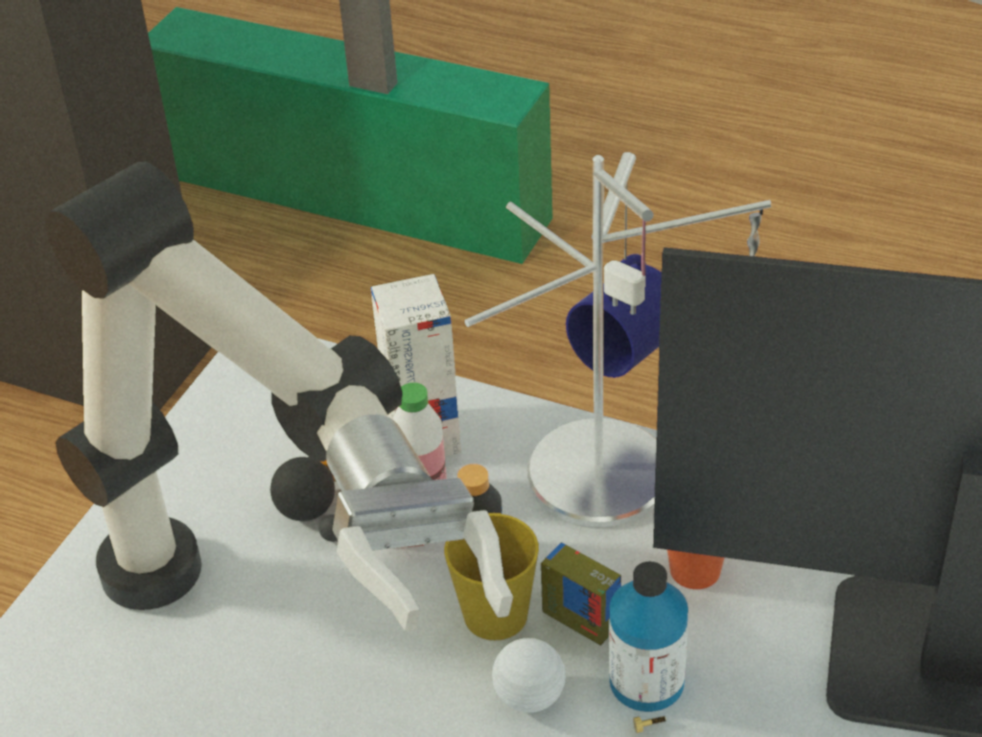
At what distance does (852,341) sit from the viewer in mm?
1330

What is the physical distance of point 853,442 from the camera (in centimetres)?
140.3

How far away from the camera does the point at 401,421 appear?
65.32 inches

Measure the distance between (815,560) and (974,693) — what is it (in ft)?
0.636

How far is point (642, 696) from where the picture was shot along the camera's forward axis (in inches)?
60.15

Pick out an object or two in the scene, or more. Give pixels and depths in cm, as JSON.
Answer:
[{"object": "plug", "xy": [624, 284], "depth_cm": 142.3}, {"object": "ball", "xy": [302, 488], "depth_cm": 169.1}]

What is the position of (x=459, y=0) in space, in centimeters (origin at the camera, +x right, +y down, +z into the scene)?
(-8.0, -94.7, 433.4)

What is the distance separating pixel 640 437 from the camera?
178.5 centimetres

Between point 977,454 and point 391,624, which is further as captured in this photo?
point 391,624

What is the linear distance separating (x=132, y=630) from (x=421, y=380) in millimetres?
376

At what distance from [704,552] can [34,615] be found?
0.662 metres

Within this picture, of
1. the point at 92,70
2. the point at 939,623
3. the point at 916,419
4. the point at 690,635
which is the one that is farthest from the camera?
the point at 92,70

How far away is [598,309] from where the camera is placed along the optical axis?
1605 millimetres

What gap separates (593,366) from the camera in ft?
5.663

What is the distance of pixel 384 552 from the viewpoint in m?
1.700

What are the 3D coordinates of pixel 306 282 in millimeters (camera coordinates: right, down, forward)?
(-386, -179, 3517)

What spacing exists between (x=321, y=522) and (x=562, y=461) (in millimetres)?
261

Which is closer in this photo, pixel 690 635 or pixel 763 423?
pixel 763 423
